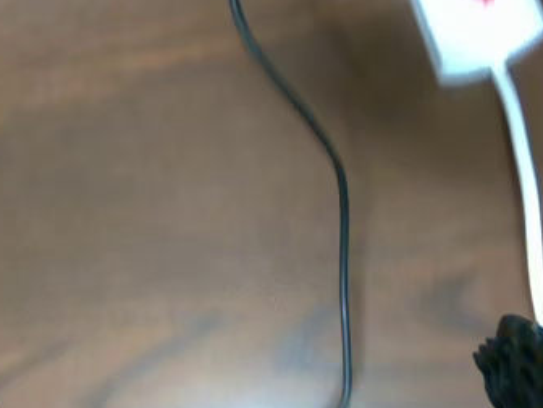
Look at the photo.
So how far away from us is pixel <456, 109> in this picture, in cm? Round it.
34 cm
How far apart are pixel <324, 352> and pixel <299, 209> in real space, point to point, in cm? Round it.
9 cm
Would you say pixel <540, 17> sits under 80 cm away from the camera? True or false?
True
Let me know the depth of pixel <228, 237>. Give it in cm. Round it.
35 cm
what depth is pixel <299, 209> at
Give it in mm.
348 mm
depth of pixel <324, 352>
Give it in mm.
331 mm
